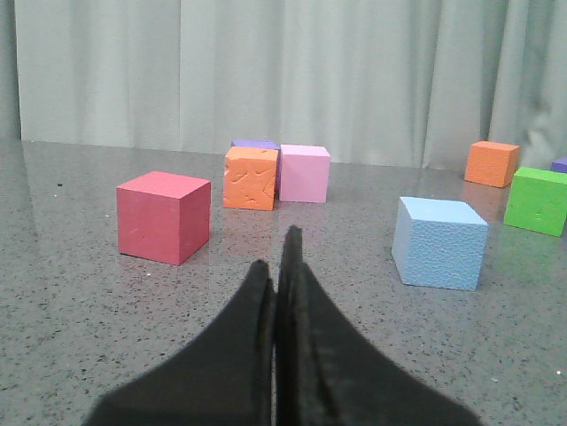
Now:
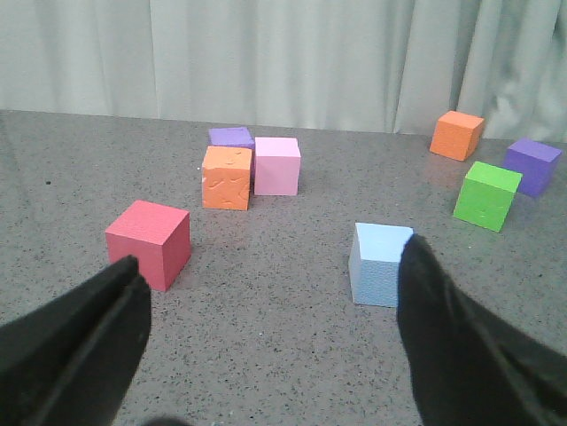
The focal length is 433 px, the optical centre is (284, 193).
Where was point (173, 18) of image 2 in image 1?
[202, 48]
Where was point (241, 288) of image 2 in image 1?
hidden
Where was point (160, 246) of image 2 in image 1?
[178, 200]
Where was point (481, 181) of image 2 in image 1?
[533, 177]
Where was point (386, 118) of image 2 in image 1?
[414, 151]
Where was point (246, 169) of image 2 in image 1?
[273, 161]
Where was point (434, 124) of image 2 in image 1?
[466, 156]
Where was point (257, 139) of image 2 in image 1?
[283, 146]
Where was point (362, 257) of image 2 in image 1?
[413, 218]
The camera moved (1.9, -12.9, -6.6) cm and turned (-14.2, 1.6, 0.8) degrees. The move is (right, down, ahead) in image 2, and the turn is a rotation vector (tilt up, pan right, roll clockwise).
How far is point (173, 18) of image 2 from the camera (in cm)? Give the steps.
In image 1: (202, 48)
Lens distortion: small
Corrected for the turn = (202, 48) rotated by (14.2, -1.6, -0.8) degrees = (175, -85)
Parallax in y = -85 − 18 = -103 px
Pixels from centre = -85 − 193 = -278 px
Depth = (focal length × move down − pixels from centre × move ahead) / parallax = (433 × (-12.9) − (-278) × (-6.6)) / (-103) = (-5585.7 − 1834.8) / (-103) = -7420.5 / (-103) = 72.0 cm
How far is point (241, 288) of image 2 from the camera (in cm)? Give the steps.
In image 1: hidden, so can't triangulate
Depth ≈ 44.8 cm
